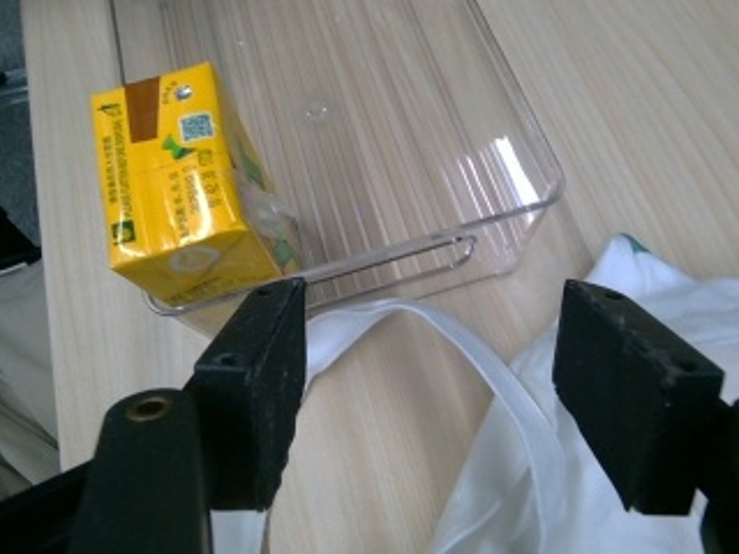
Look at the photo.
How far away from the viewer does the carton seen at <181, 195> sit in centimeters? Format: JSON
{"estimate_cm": 14.6}
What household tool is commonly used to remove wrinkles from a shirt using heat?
A clothes iron
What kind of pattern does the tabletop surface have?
Light wood grain
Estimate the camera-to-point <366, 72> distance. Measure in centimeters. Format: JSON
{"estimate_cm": 29.8}
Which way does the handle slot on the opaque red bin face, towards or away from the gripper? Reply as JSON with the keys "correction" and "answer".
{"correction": "The bin is clear and colourless, not opaque red.", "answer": "towards the gripper"}
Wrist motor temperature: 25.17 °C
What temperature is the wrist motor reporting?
25.17 °C
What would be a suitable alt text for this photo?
A drink carton sits in a clear plastic bin on a table beside white fabric, seen between two black gripper jaws.
